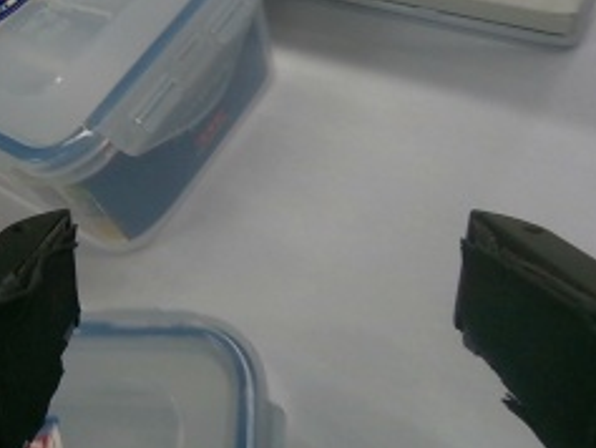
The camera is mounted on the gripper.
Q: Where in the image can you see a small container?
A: (152, 429)
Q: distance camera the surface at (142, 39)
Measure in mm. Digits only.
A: 172
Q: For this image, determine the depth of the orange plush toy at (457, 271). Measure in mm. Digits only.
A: not visible
